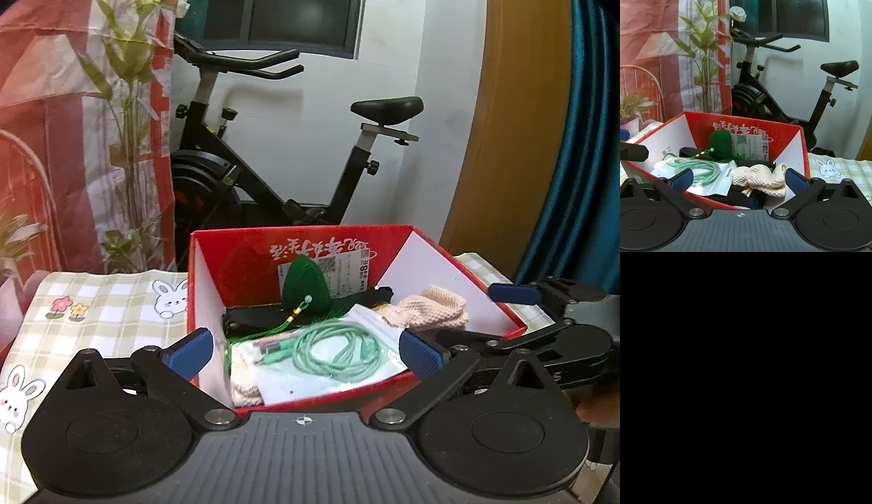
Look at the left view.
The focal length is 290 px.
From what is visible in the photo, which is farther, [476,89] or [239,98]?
[239,98]

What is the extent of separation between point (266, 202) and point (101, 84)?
688 mm

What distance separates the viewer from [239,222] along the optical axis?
3.470ft

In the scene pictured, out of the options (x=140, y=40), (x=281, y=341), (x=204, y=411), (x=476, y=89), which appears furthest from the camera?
(x=476, y=89)

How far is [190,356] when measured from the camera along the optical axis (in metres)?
0.11

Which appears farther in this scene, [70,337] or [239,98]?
[239,98]

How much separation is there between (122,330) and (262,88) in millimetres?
1090

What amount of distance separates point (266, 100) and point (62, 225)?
0.94 meters

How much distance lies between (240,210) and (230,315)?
78.4 centimetres

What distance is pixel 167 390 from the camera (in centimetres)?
6.8

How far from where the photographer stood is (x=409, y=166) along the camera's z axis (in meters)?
1.13

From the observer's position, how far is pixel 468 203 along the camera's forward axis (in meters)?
0.67

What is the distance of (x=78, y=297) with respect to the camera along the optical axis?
13.87 inches

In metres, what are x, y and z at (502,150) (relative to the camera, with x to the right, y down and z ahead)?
(0.508, -0.292, 0.584)

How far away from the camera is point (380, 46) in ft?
3.07

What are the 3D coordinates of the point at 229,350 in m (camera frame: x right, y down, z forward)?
(-0.074, 0.084, 0.263)

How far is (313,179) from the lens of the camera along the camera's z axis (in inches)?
49.01

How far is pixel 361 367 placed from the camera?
23.4cm

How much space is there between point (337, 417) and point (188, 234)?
1105 mm

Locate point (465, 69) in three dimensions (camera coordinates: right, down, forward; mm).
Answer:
(512, -625, 673)

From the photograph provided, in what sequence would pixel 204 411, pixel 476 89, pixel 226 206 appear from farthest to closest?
pixel 226 206 → pixel 476 89 → pixel 204 411

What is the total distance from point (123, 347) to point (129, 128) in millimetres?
556

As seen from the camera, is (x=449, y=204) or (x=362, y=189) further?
(x=362, y=189)
